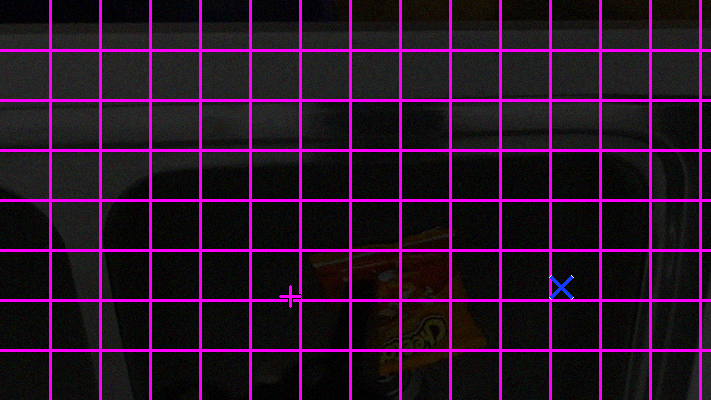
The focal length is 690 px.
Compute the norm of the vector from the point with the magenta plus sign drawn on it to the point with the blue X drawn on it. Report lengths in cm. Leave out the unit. 24.2
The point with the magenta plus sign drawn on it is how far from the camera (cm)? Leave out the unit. 61.2
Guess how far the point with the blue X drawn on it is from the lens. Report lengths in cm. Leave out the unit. 61.1
